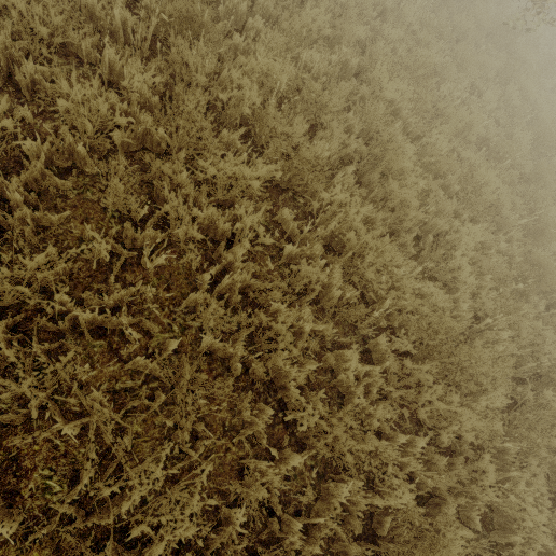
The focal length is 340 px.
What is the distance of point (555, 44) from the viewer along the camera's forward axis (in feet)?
39.0

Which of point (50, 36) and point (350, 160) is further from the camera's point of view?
point (350, 160)

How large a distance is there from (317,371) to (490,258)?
12.2 feet

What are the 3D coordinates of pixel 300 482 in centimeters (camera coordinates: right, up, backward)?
(20, -184, -304)

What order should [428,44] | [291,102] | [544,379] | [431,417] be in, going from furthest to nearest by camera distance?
[428,44]
[544,379]
[291,102]
[431,417]

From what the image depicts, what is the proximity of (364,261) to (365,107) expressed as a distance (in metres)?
2.58

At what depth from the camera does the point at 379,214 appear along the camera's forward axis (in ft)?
14.0

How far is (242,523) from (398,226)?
12.8ft

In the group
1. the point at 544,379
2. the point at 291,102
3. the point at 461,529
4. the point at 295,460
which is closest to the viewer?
the point at 295,460

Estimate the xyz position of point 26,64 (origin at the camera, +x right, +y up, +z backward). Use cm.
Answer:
(-217, 185, -311)

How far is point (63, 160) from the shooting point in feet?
10.1

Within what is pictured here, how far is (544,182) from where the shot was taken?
698 centimetres

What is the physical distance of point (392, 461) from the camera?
10.6 feet

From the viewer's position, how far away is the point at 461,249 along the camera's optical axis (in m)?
4.56

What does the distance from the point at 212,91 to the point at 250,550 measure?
14.5ft

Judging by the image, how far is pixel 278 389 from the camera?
3.23 metres

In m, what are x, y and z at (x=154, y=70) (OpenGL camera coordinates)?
(-1.34, 2.26, -3.87)

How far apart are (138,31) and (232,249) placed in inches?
103

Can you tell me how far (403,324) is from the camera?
411 centimetres

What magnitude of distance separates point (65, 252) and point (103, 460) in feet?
5.08

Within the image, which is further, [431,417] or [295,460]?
[431,417]

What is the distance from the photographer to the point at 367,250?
3.68 metres

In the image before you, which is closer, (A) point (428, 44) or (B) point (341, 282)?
(B) point (341, 282)
